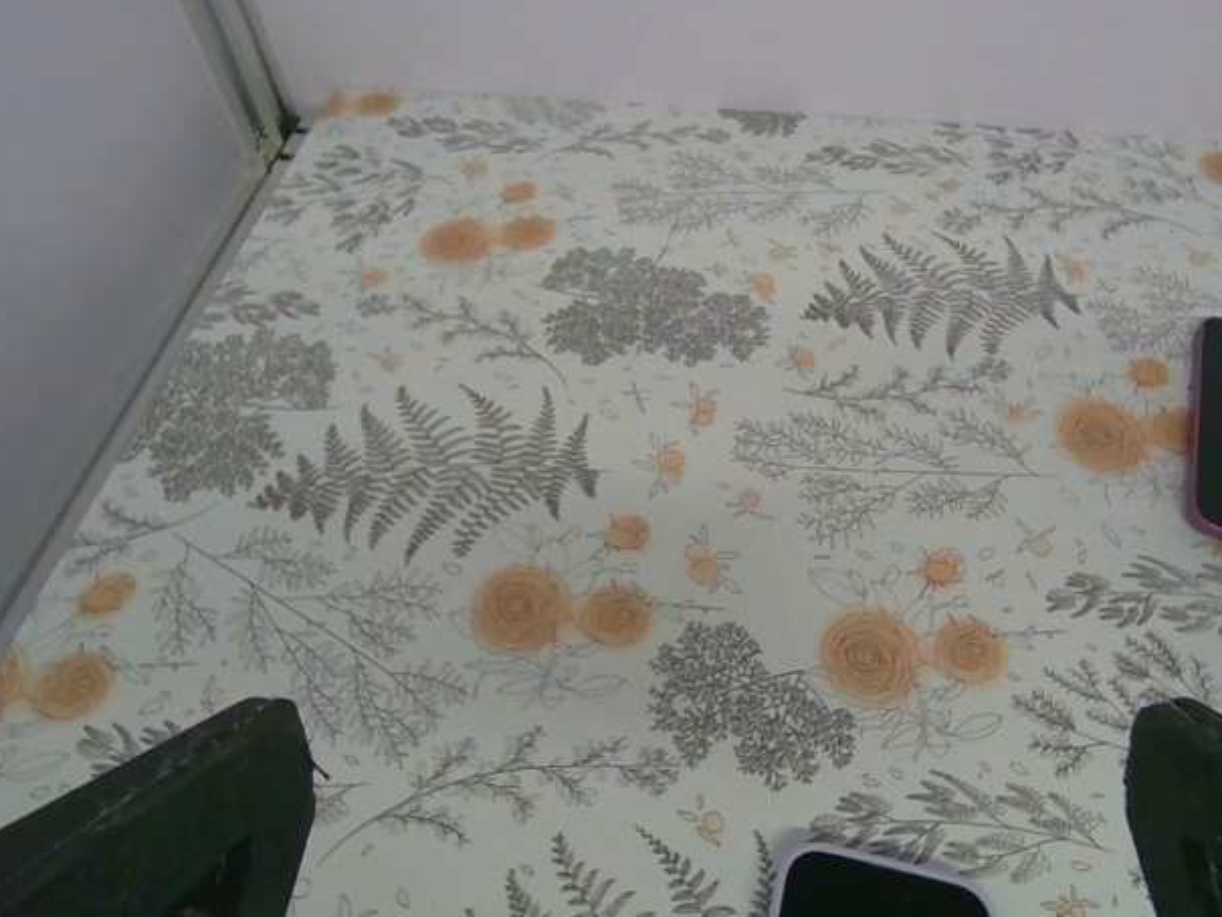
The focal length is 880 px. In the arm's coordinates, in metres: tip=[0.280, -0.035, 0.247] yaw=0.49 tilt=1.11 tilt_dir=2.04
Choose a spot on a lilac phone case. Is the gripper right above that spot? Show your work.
Lilac phone case: pixel (1202, 524)
Where the gripper would land: below the image
Error right in the image ≈ 0.228 m
Error up in the image ≈ 0.181 m
Image right, in the arm's axes = (cos(yaw), sin(yaw)) = (cos(0.49), sin(0.49)) = (0.882, 0.471)
Image up, in the arm's axes = (-sin(yaw), cos(yaw)) = (-0.471, 0.882)
Move = error right × image right + error up × image up = 0.228 × (0.882, 0.471) + 0.181 × (-0.471, 0.882) = (0.116, 0.267) m
Goal = tip + move = (0.280, -0.035) + (0.116, 0.267) = (0.396, 0.232) m
Distance to move = √(0.116² + 0.267²) = 0.291 m
Lined up (within 0.02 m)? 0.291 ≥ 0.02, so no
